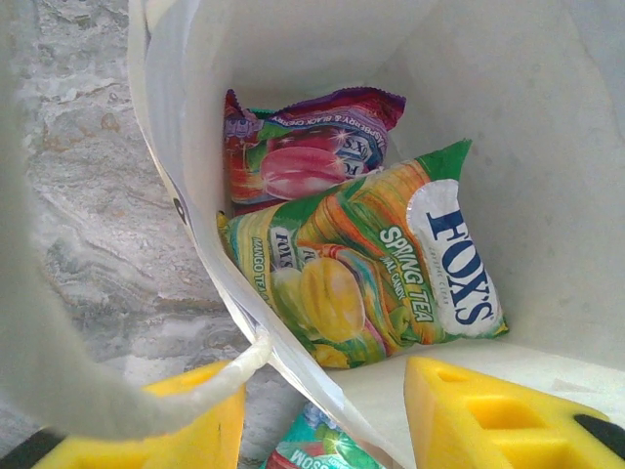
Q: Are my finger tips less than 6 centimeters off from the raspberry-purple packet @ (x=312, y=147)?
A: no
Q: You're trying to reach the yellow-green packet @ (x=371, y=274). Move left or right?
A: right
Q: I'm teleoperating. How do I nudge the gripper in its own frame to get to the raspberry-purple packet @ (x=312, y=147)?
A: left by 0.2 inches, then up by 0.9 inches, then forward by 6.0 inches
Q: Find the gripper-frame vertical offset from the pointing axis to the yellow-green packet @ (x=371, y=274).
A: down by 1.3 inches
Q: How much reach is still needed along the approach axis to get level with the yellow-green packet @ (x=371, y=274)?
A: approx. 4.1 inches
